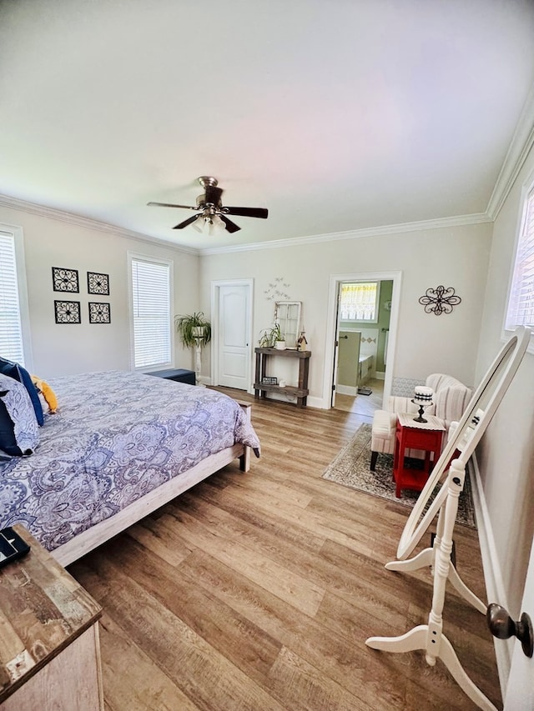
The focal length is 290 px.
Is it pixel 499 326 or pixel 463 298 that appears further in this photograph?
pixel 463 298

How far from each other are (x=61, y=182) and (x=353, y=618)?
4.10 meters

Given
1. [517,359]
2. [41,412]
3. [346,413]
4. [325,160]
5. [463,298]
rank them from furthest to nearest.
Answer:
[346,413] → [463,298] → [325,160] → [41,412] → [517,359]

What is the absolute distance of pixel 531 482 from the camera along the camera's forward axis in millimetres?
1220

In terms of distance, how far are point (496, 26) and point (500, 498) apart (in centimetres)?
232

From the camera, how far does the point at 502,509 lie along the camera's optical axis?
1.60 m

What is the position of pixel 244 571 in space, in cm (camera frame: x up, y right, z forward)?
(-123, -13, 164)

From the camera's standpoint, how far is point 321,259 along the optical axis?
4.38m

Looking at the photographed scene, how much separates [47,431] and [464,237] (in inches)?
175

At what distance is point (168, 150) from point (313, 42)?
4.35 feet

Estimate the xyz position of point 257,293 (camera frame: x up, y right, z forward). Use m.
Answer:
(1.09, -0.17, 5.06)

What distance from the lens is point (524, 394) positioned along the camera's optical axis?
1491 mm

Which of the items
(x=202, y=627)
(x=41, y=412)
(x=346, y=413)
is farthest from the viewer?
(x=346, y=413)

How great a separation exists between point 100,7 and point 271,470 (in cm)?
307

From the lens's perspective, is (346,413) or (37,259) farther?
(346,413)

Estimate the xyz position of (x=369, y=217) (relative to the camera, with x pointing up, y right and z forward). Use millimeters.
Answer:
(1694, 1257, 3531)

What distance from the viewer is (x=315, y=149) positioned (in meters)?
2.14

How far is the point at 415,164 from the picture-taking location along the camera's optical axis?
230 centimetres

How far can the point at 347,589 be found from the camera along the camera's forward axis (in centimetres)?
155

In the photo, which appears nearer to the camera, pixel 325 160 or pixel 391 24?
pixel 391 24

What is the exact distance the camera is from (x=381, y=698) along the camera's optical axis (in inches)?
43.7

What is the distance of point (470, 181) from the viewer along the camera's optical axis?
8.33 feet

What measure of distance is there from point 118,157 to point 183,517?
285 centimetres
